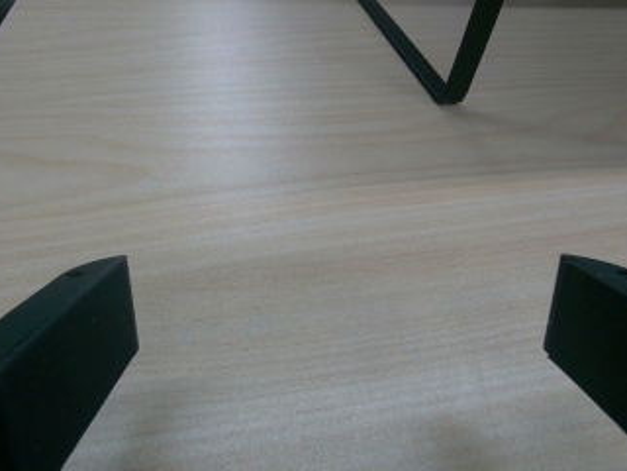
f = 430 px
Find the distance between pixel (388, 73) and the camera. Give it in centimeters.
25.1 centimeters

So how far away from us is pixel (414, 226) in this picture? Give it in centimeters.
16.8 centimeters

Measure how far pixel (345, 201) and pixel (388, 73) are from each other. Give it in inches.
4.6 inches

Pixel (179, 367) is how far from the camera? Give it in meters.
0.120 meters

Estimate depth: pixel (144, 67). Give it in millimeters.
229 millimeters

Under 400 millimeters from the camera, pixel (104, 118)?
Yep

